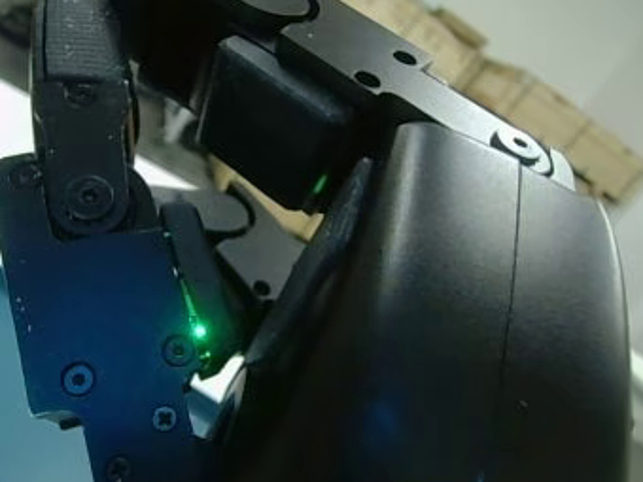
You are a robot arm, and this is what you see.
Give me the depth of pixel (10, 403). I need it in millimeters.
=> 234 millimeters
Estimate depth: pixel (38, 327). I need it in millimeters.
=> 69 millimeters
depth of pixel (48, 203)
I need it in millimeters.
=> 72 millimeters
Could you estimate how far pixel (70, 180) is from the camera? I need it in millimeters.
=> 73 millimeters
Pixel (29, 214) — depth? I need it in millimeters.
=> 72 millimeters
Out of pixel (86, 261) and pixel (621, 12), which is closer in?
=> pixel (86, 261)
